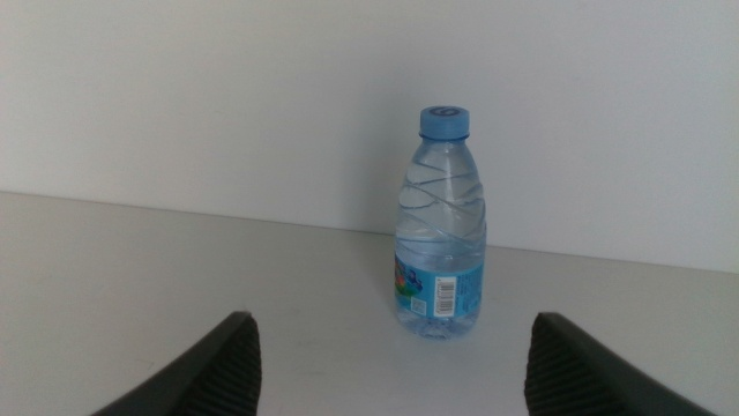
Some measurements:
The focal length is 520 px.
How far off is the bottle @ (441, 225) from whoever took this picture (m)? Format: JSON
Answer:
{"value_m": 0.352}
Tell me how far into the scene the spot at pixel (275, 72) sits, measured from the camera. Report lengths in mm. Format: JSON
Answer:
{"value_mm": 483}
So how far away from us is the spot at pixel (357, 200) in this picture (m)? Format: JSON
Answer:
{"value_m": 0.526}
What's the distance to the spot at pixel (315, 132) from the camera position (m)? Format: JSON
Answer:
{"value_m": 0.500}
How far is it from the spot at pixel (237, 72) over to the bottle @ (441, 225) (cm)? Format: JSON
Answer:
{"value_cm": 26.1}
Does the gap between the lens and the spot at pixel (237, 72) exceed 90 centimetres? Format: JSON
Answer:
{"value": false}
